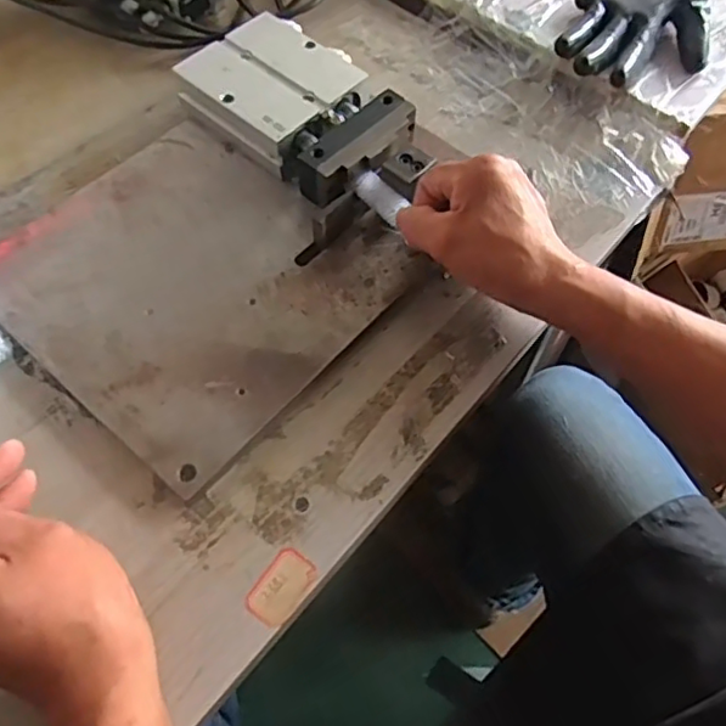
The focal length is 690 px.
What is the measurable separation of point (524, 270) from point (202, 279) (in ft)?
0.691

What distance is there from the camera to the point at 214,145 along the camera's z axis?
20.21 inches

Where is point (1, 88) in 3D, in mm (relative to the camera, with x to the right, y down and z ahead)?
(-289, -221, 556)

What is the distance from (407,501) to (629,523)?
1.732 feet

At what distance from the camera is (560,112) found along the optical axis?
1.795 ft

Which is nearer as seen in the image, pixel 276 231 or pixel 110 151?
pixel 276 231

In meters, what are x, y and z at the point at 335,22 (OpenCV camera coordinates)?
(-0.025, -0.306, 0.601)

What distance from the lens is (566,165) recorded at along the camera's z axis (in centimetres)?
52.5

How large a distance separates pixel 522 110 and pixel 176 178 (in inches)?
11.13

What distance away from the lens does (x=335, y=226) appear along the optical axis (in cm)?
47.0

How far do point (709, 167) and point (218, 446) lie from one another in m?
0.681

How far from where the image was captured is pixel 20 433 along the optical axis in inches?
16.43

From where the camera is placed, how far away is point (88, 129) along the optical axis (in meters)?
0.545

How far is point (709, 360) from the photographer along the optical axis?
14.74 inches

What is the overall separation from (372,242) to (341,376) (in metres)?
0.102

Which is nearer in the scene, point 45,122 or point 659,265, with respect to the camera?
point 45,122

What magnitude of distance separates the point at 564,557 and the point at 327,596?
566 millimetres

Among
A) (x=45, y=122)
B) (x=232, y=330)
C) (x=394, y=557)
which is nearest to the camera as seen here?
(x=232, y=330)

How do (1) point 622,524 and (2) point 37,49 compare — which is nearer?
(1) point 622,524

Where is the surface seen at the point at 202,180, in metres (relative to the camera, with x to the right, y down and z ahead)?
(-0.116, -0.132, 0.498)

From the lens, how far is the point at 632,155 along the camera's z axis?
525mm

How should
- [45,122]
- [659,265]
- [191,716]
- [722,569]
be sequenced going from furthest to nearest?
[659,265] → [45,122] → [722,569] → [191,716]

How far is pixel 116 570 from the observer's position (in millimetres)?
331
